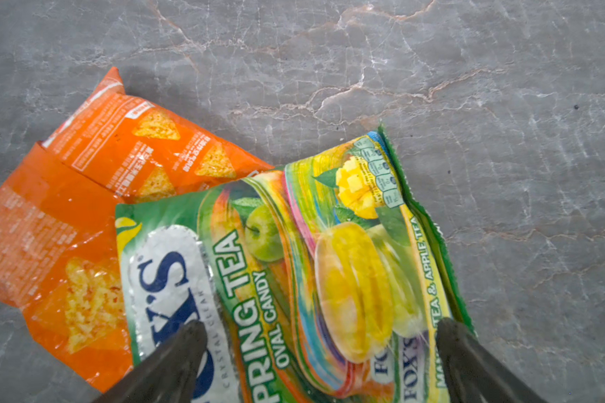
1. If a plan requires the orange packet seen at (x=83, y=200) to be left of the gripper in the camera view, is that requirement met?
yes
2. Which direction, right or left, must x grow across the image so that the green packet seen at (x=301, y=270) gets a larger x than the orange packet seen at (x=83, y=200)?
right
